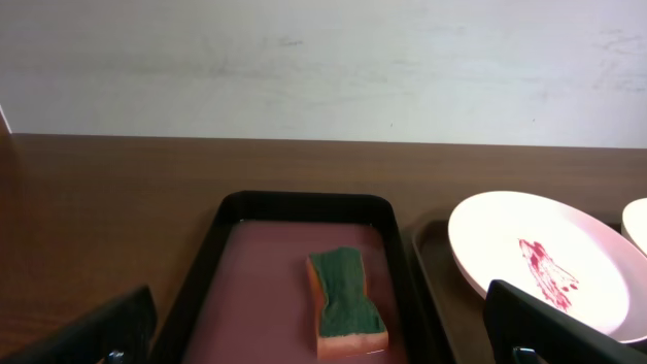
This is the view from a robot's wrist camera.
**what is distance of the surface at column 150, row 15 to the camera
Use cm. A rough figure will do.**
54

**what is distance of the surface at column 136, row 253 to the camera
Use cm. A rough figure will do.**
35

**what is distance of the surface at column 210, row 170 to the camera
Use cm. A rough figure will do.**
52

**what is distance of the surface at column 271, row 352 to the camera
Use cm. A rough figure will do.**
26

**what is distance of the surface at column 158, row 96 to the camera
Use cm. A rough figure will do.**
60

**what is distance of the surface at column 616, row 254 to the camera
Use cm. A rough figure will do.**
34

